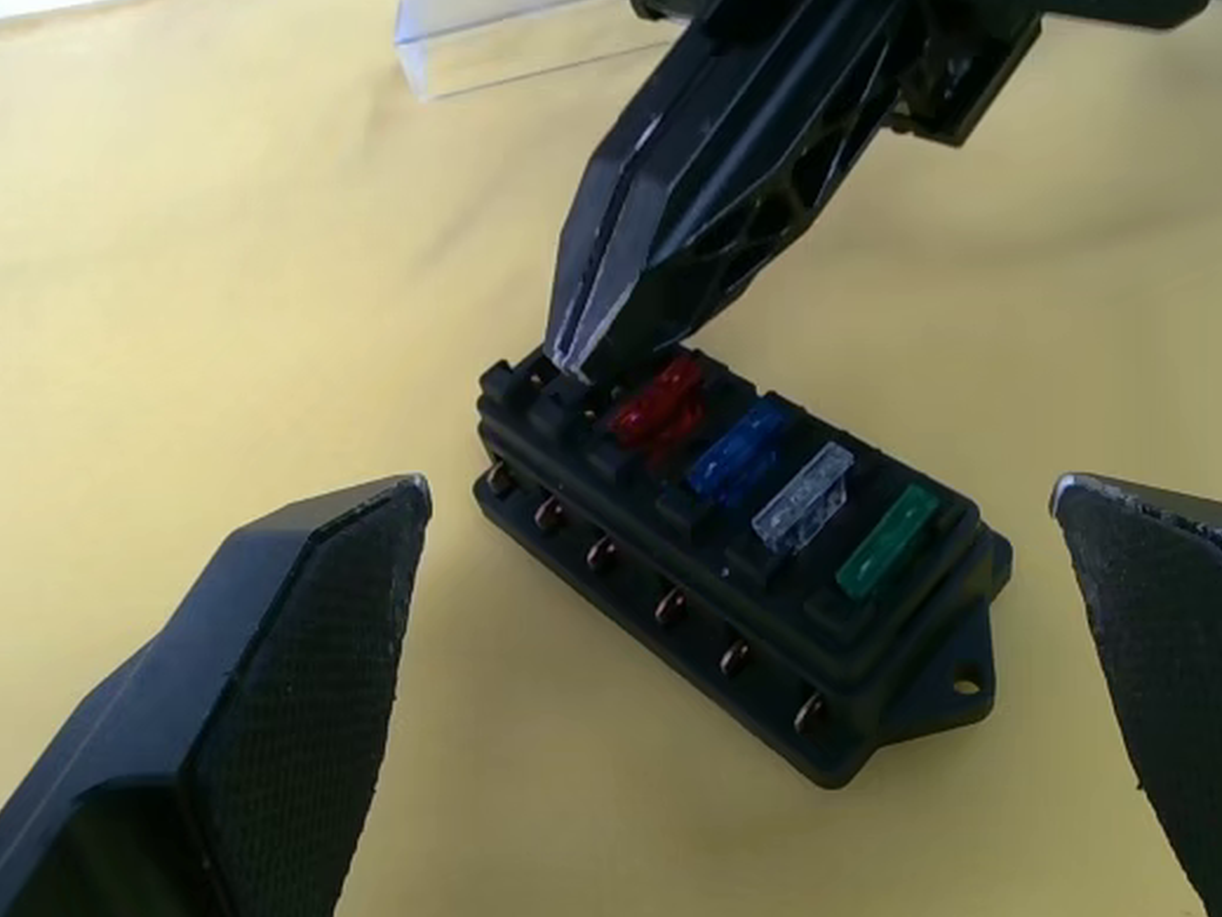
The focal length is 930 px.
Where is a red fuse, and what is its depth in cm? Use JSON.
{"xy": [666, 407], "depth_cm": 15.5}
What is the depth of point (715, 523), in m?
0.144
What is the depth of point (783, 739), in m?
0.142
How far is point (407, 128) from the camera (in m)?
0.313
